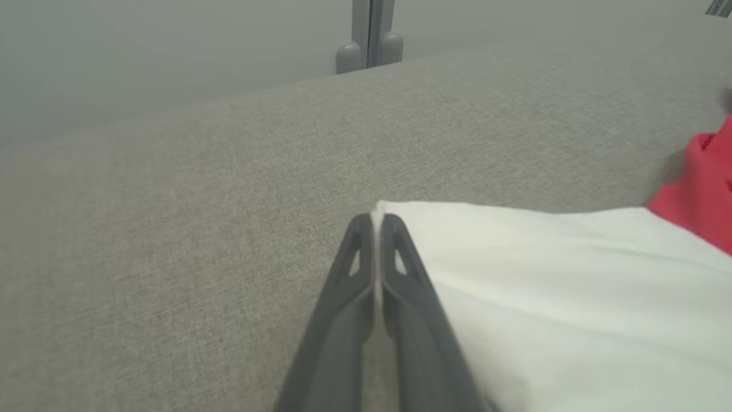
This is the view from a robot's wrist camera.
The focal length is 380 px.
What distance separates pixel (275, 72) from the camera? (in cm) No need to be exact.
52 cm
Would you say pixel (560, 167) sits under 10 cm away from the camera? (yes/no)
No
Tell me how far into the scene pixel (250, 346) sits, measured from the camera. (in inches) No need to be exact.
5 in
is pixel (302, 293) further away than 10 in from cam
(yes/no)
No
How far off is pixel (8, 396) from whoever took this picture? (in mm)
117 mm
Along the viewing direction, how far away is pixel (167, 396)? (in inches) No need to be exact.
5 in
